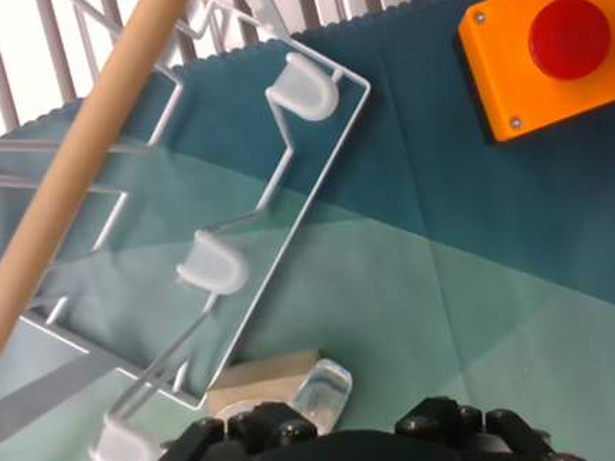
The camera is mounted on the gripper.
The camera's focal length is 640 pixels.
- the block at (260, 378) → point (578, 101) length: 229 mm
- farthest of the cup at (314, 395) and the rack at (282, 224): the rack
- the block at (260, 378) depth from viewpoint: 362 mm
- more distant: point (164, 217) or point (24, 146): point (164, 217)
- point (465, 180)-point (320, 372) closer to camera: point (320, 372)
- foreground pick, point (578, 101) vs point (183, 304): point (578, 101)
- viewer distance to point (540, 193): 393 mm
- Euclidean distance the rack at (282, 224) to the cup at (314, 395): 156 mm
